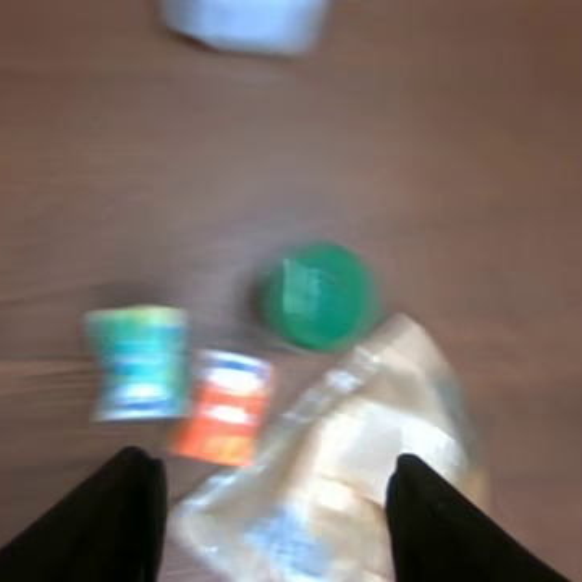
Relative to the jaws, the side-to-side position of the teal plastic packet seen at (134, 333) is 0.091 m left.
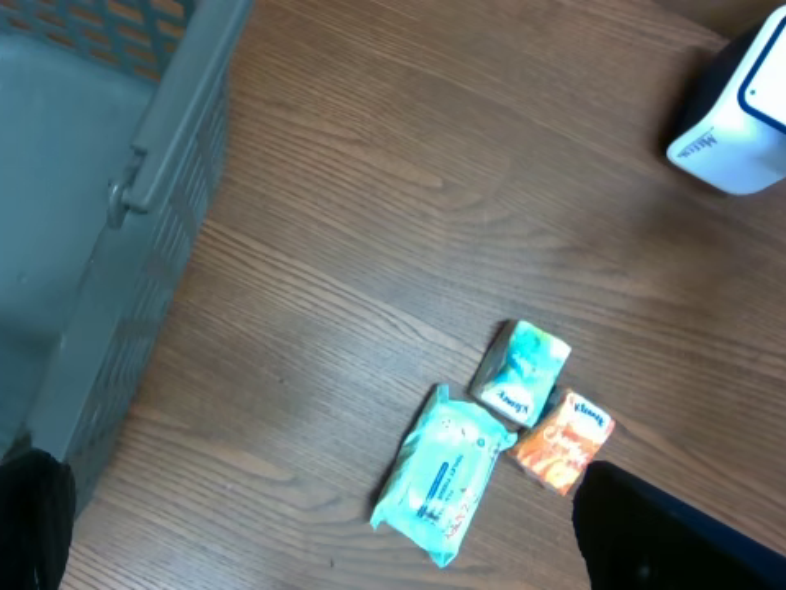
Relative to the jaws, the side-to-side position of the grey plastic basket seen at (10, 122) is 0.250 m left.
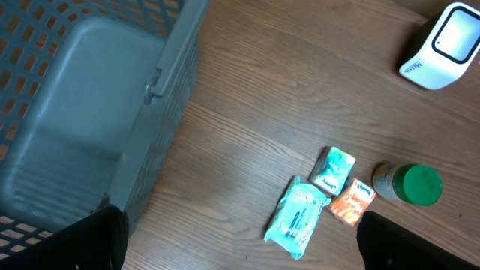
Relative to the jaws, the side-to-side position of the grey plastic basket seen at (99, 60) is 0.250 m left.
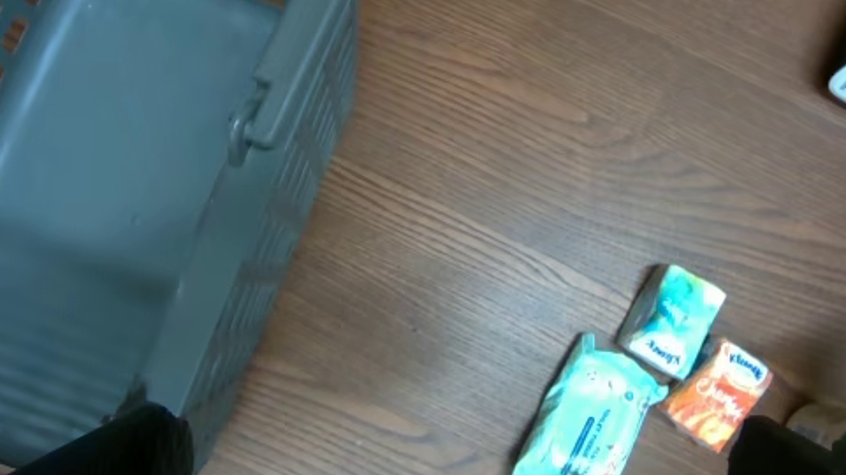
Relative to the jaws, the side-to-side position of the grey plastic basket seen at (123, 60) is 0.249 m left.
